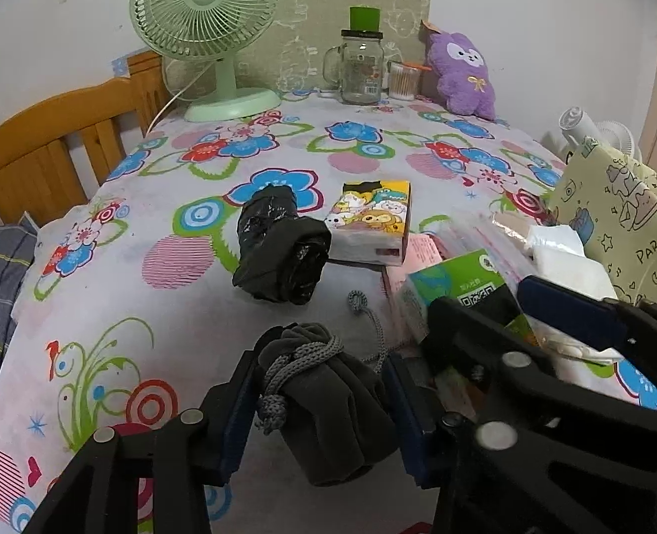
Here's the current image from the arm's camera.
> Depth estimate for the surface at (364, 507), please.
About 9.5 cm
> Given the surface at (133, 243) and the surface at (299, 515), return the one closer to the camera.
The surface at (299, 515)
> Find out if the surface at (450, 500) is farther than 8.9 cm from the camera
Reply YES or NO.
NO
